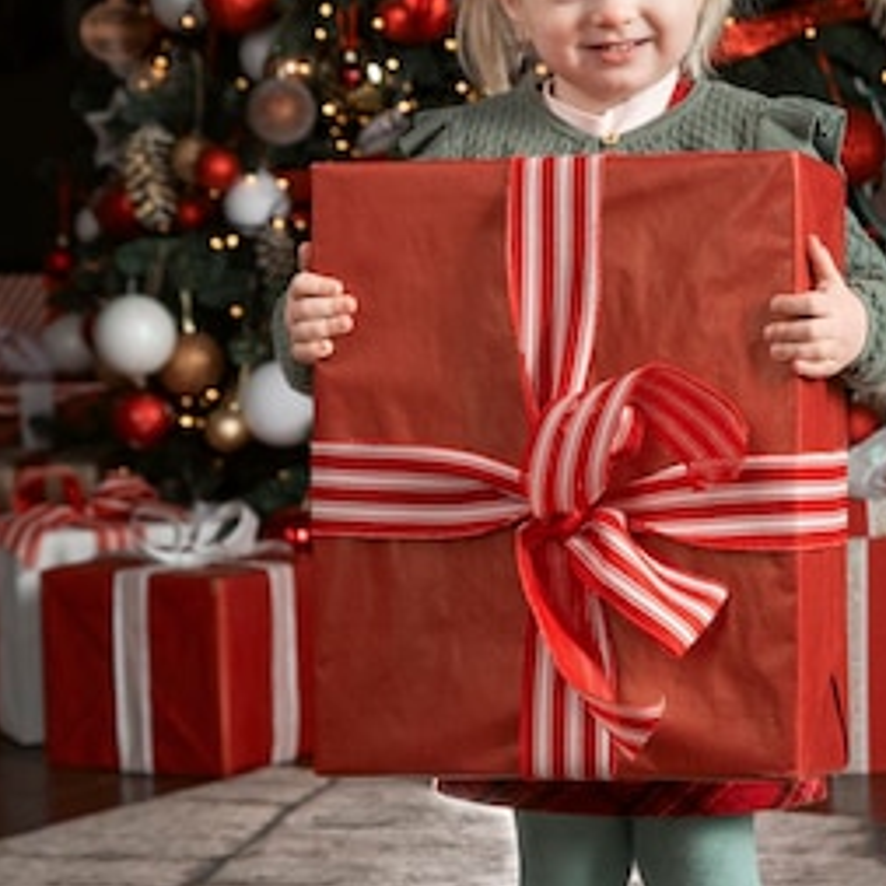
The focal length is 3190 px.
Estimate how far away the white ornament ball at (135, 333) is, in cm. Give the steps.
Endpoints: (135, 294), (135, 382)
Actual span ≈ 13.1 cm
Span in pixels = 382 - 294 = 88 px
Depth = focal length * actual span / span in pixels = 3190 * 13.1 / 88 = 474.9 cm
